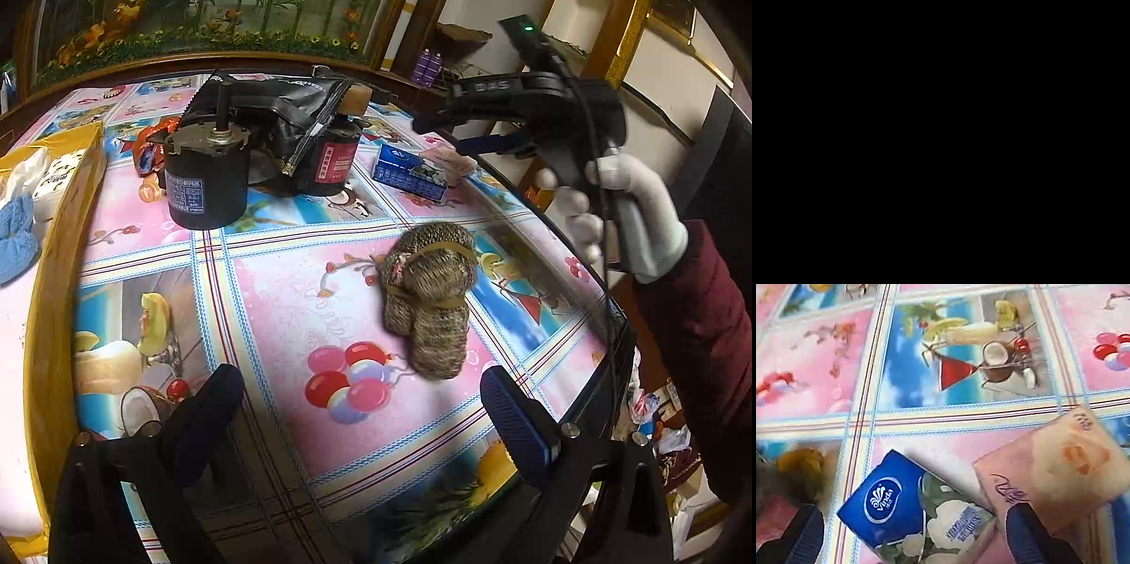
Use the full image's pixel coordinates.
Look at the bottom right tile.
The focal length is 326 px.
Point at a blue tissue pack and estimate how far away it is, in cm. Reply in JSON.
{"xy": [917, 521], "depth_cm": 16.2}
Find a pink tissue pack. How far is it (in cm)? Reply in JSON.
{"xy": [1059, 471], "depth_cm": 15.5}
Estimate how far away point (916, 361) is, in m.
0.256
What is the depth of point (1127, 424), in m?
0.178
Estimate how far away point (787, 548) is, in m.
0.085
